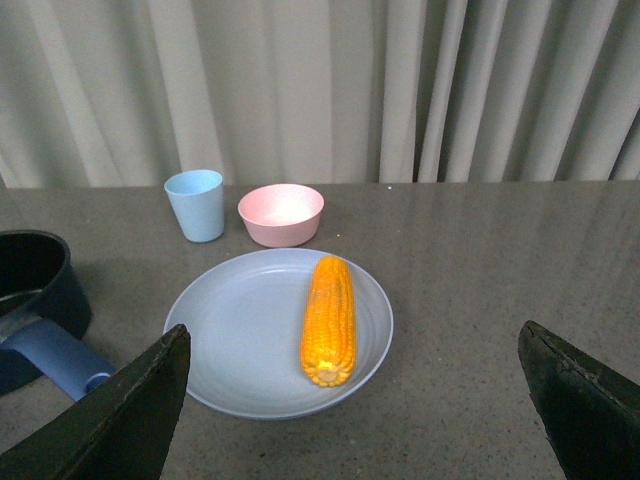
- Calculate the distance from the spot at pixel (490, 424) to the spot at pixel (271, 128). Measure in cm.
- about 54.2 cm
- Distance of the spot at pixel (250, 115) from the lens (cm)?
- about 66.9 cm
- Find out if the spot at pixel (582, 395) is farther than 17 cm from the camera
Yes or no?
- no
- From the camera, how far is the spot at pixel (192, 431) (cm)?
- about 32.3 cm
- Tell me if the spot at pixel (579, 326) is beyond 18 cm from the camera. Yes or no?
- yes
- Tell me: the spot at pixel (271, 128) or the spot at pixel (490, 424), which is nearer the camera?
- the spot at pixel (490, 424)
